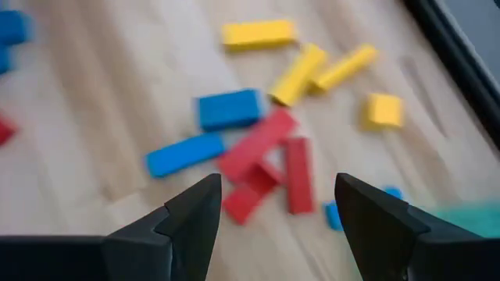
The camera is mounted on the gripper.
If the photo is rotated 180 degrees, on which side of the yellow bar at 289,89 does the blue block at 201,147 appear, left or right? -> right
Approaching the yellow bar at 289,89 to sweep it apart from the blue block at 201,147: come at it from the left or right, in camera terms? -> left
